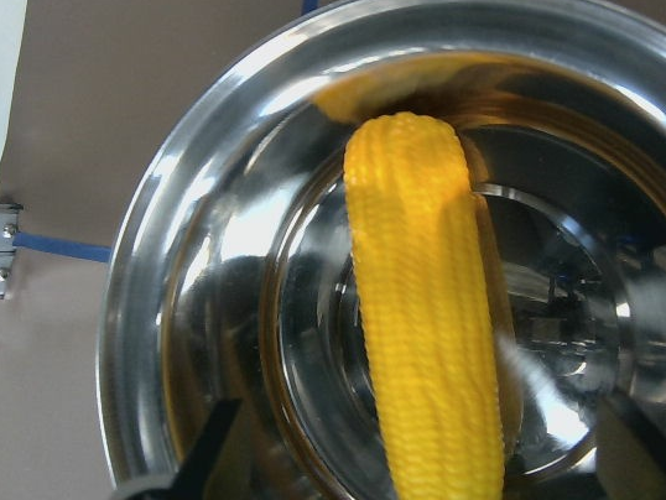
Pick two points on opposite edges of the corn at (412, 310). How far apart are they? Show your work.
Physical size ≈ 4.8 cm
Endpoints: (362, 317), (487, 301)
Size in the image = √((487 − 362)² + (317 − 301)²) = 126 px
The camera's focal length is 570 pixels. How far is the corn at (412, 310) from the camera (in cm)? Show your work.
Depth = focal length × physical size / size in the image = 570 × 4.8 / 126 = 21.7 cm
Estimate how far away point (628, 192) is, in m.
0.22
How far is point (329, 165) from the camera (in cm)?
25.3
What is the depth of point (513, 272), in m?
0.26
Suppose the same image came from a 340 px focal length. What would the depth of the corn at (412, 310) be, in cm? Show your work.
Depth = focal length × physical size / size in the image = 340 × 4.8 / 126 = 13.0 cm
